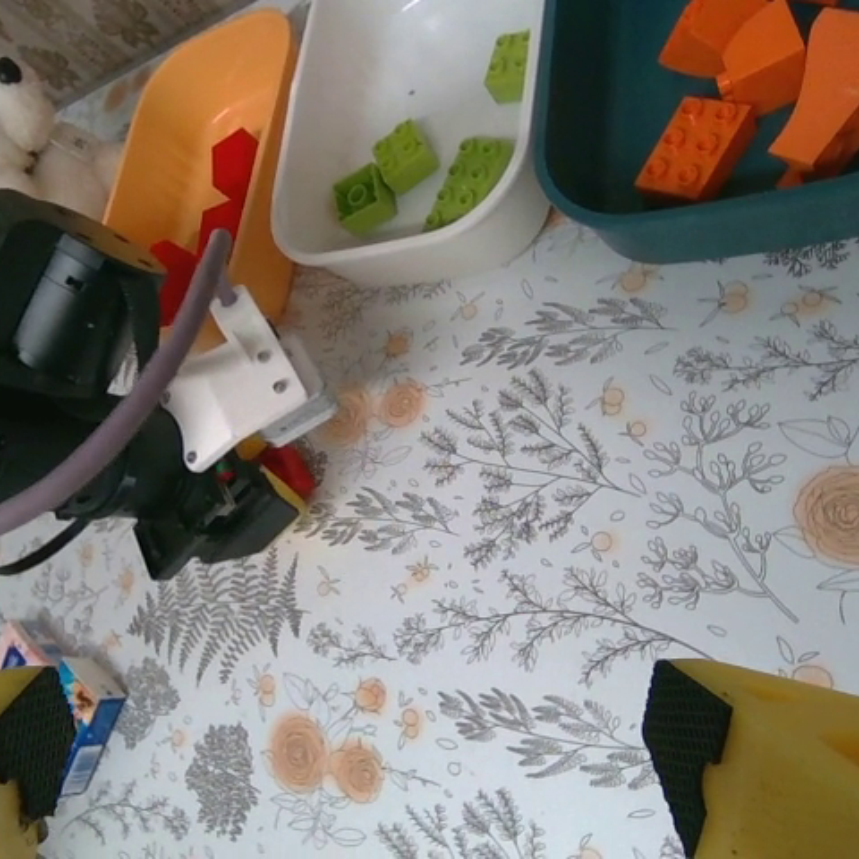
quick one: does the orange lego at (x=709, y=133) move right or left to get to the orange tray at (x=224, y=81)? Return JSON.
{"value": "left"}
Horizontally in the photo, is the path from the orange lego at (x=709, y=133) to the lime green brick at (x=364, y=197) to the right or to the left? Return JSON.
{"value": "left"}
in this photo, which way does the lime green lego at (x=407, y=160) have to slide to end up at the orange tray at (x=224, y=81): right or left? Return JSON.
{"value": "left"}
